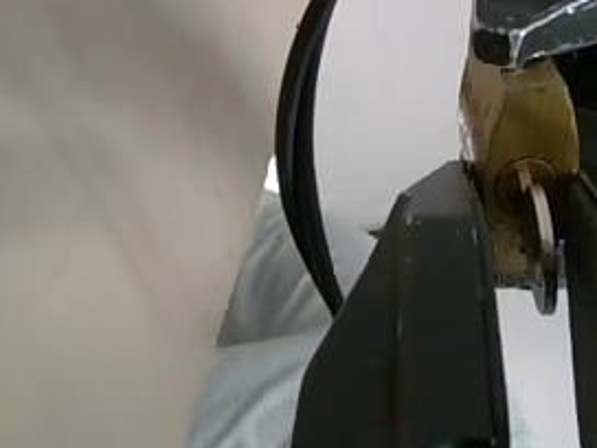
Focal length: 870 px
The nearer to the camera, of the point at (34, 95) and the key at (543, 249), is the key at (543, 249).
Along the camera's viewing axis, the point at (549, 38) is 9.4 cm out.
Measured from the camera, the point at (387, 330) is 7.0 cm away.
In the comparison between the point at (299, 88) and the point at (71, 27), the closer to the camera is the point at (299, 88).
